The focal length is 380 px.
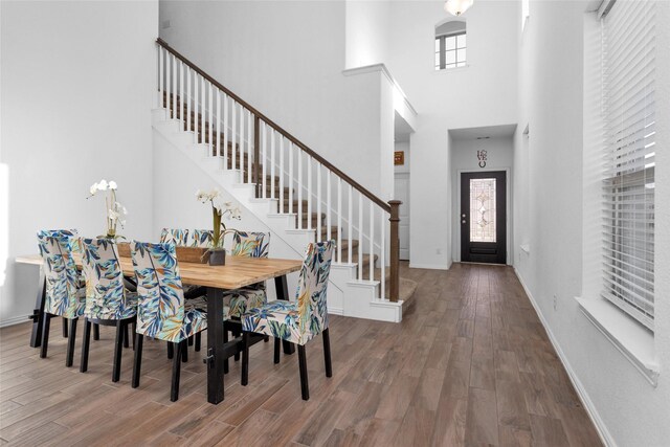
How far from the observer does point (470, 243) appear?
26.6 ft

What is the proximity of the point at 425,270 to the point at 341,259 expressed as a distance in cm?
312

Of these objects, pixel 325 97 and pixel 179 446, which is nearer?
pixel 179 446

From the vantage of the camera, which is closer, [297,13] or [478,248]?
[297,13]

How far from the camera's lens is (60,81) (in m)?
4.00

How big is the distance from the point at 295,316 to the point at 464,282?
433 cm

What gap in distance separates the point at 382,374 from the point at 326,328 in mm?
525

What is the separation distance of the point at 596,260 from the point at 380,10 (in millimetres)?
6325

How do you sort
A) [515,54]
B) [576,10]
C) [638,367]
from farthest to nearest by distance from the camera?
[515,54] → [576,10] → [638,367]

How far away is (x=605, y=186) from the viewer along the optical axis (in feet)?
7.25

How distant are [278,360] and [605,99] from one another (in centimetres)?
272

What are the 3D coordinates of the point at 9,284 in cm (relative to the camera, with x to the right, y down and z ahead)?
(-314, 59, 362)

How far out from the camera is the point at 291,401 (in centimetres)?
221

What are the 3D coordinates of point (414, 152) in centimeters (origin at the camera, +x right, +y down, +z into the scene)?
(156, -141, 741)

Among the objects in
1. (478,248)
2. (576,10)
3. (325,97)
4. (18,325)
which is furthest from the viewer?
(478,248)

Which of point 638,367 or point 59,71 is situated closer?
point 638,367

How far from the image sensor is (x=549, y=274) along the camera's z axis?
135 inches

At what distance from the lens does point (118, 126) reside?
4660 mm

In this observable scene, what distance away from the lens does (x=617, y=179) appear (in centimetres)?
205

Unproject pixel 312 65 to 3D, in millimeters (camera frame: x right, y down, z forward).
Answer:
(-323, -2270, 5387)

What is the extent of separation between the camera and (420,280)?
6109mm

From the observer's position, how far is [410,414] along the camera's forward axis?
208cm

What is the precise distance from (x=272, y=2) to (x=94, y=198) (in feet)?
12.4
